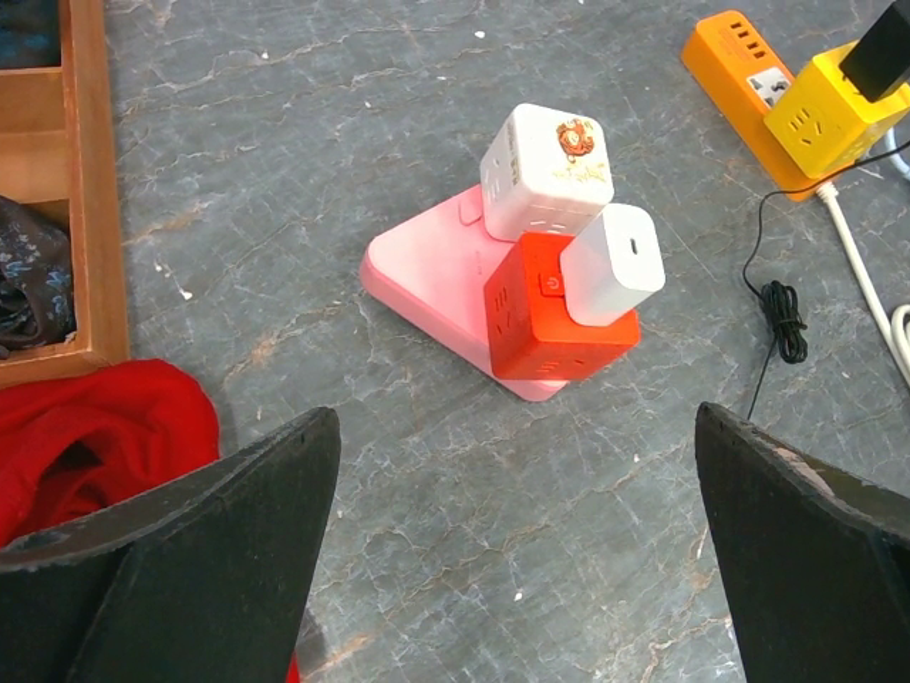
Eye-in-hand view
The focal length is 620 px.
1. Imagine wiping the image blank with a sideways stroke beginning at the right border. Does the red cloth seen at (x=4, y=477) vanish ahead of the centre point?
no
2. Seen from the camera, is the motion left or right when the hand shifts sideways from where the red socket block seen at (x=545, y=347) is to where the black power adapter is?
right
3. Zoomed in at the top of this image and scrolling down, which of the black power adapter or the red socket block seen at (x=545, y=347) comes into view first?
the black power adapter
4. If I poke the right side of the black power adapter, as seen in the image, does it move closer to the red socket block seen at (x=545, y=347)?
yes
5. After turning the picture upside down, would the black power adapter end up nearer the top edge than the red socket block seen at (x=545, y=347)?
no
